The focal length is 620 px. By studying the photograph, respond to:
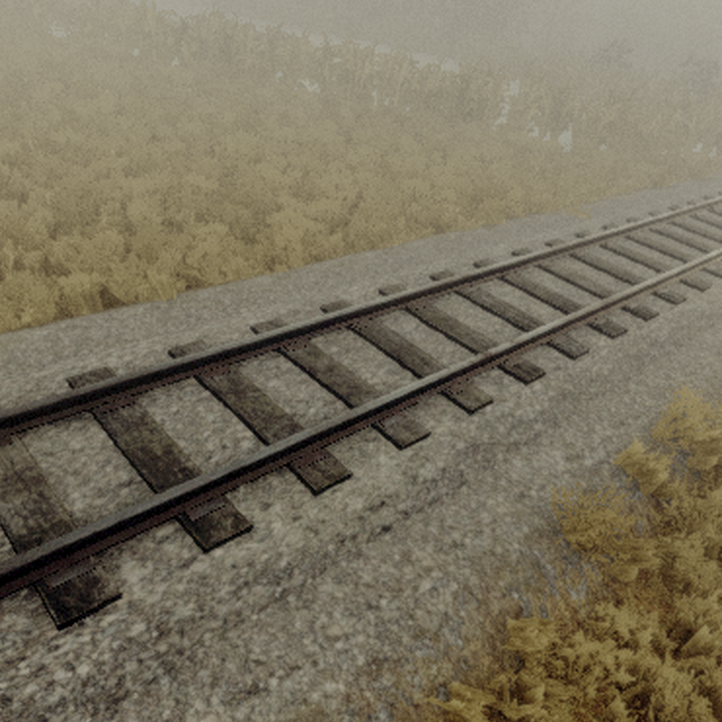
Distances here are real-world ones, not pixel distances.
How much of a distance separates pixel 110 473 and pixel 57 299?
3.26 metres

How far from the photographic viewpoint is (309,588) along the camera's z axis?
4.64m

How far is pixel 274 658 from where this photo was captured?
163 inches

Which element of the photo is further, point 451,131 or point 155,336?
point 451,131

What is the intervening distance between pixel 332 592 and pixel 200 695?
3.81 feet

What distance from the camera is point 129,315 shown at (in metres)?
7.46

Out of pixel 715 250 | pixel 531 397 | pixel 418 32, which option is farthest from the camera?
pixel 418 32

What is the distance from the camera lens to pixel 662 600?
18.6ft

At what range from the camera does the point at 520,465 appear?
6186 mm

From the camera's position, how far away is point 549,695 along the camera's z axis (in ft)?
14.6

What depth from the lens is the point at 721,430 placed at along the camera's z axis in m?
6.79

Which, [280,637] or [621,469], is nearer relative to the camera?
[280,637]

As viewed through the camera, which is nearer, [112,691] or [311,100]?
[112,691]

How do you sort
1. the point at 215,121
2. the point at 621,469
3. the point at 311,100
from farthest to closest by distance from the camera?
the point at 311,100 > the point at 215,121 > the point at 621,469

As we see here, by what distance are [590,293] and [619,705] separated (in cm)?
644

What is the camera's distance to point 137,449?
17.4ft

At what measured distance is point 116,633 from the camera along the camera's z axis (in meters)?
4.00

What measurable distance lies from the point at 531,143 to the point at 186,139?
34.2ft

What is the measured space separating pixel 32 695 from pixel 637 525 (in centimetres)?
524

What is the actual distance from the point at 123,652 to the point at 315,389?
3159mm

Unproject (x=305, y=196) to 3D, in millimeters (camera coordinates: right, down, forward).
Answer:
(-1081, -3215, 12303)

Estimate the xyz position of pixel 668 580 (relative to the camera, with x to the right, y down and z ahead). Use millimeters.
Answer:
(2927, 2093, 5855)
